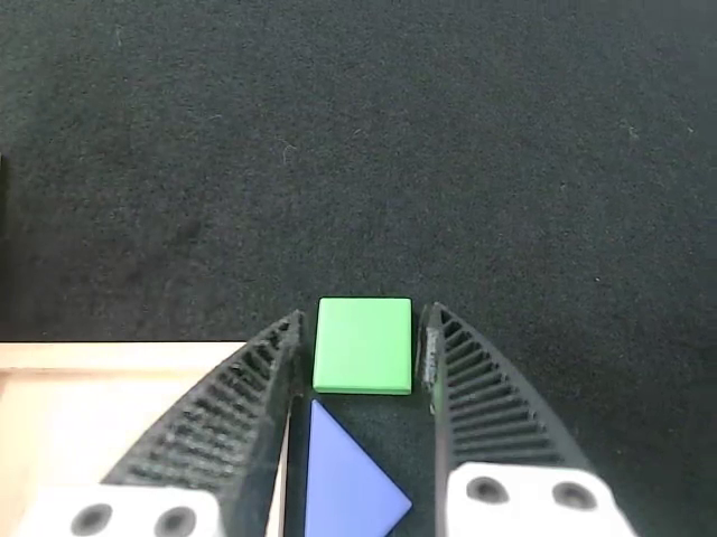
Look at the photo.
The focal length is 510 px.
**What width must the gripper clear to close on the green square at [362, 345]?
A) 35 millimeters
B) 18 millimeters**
A

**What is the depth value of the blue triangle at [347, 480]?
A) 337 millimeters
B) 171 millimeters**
B

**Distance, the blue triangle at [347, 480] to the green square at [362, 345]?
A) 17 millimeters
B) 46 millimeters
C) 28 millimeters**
B

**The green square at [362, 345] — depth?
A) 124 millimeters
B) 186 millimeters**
B

